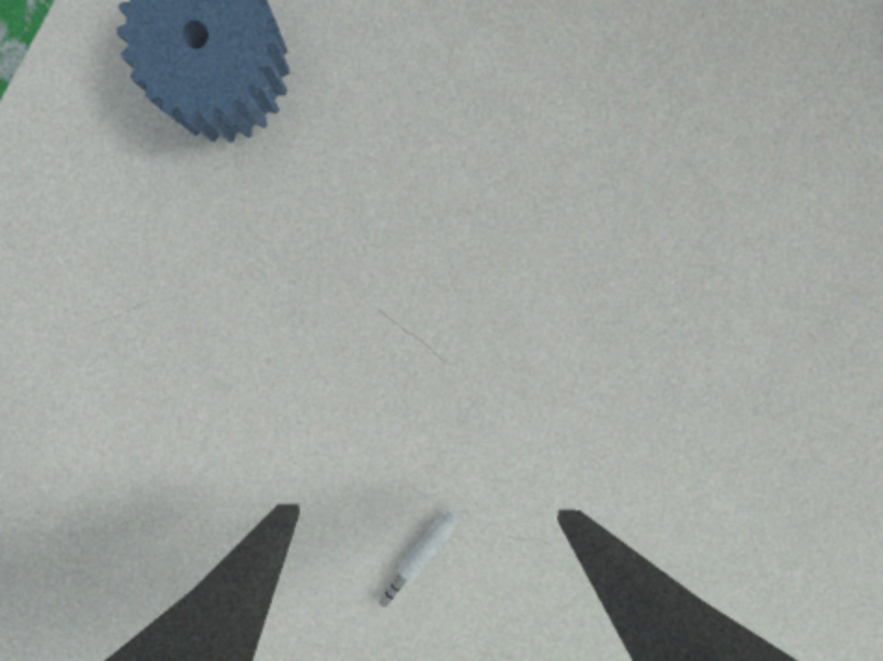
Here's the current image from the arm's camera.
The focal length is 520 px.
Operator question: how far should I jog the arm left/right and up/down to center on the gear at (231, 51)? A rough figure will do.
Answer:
0.05 metres to the left, then 0.11 metres up
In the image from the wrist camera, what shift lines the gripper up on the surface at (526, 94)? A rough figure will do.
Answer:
0.03 metres to the right, then 0.11 metres up
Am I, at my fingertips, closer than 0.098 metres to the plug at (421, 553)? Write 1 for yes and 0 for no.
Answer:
1
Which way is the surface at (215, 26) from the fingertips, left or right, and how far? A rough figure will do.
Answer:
0.05 metres to the left
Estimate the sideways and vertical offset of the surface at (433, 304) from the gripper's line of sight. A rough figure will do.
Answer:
0.00 metres to the right, then 0.05 metres up
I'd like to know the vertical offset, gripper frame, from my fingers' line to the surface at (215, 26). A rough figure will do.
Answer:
0.12 metres up
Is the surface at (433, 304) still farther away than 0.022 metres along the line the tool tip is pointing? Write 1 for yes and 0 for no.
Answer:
1
